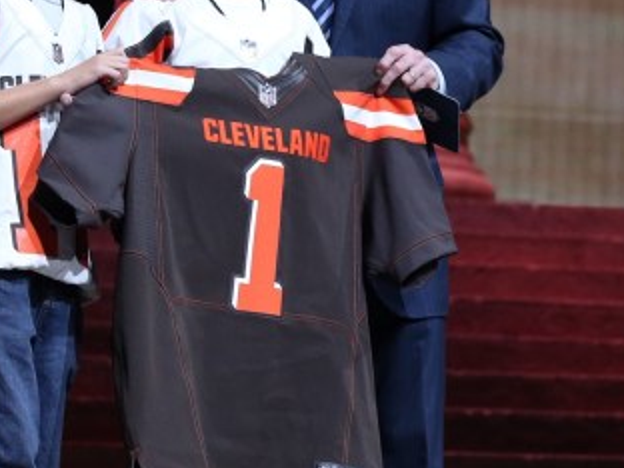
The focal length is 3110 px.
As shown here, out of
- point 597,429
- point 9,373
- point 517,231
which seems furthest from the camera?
point 517,231

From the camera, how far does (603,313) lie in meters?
12.1

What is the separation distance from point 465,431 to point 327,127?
4.33 meters

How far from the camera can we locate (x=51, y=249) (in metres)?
5.98

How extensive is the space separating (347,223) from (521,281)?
612 cm

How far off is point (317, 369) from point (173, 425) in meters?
0.35

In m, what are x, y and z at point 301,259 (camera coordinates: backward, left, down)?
(-6.13, 0.02, 0.05)

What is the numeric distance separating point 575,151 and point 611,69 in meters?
0.44

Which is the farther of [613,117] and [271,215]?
[613,117]

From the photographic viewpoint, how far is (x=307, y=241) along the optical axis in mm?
6135

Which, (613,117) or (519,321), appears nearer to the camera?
(519,321)

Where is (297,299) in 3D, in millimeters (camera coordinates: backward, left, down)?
(-6116, 30, 128)

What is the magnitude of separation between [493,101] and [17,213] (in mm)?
8679

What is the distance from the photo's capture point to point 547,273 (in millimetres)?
12384

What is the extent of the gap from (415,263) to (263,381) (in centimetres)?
42

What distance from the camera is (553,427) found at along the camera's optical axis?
10.6 m

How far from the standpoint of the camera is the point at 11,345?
589 cm

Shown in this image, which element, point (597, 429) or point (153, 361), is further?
point (597, 429)

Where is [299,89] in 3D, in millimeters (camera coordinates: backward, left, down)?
(-6211, 26, -290)

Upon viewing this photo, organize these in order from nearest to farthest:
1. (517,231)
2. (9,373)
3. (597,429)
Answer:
1. (9,373)
2. (597,429)
3. (517,231)

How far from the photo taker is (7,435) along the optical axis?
5840 millimetres

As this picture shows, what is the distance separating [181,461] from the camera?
5.86 meters

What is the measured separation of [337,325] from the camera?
6.15 metres
